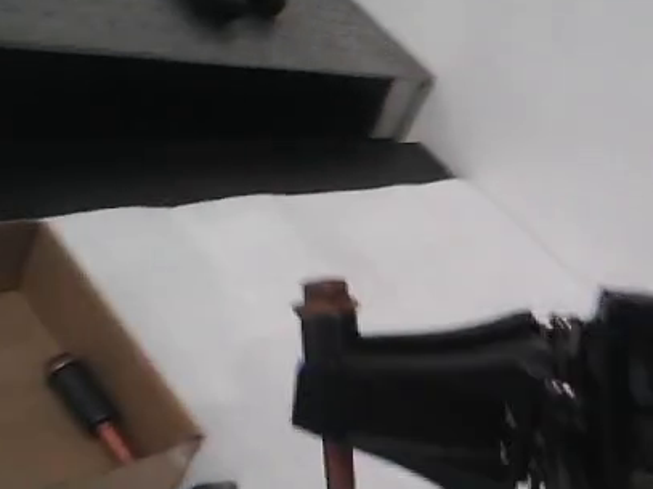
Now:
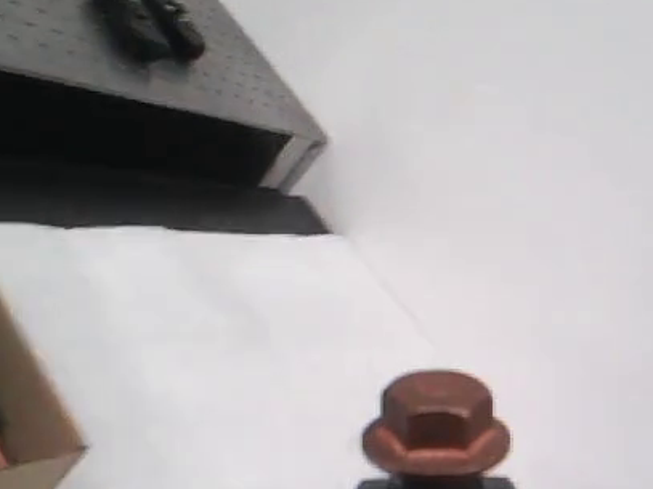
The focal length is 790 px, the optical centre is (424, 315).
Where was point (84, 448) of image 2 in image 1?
[199, 436]
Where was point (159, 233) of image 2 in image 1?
[266, 199]
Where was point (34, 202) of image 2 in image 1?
[135, 187]
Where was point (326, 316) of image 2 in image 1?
[453, 262]
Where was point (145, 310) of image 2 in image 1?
[259, 281]
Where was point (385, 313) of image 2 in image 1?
[518, 250]
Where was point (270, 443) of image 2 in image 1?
hidden
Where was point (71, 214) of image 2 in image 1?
[173, 193]
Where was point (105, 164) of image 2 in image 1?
[203, 138]
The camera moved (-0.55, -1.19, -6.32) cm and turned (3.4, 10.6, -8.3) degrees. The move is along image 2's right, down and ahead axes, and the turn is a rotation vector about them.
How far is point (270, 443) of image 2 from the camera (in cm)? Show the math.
Same point in image 1: hidden, so can't triangulate
Depth ≈ 56.6 cm
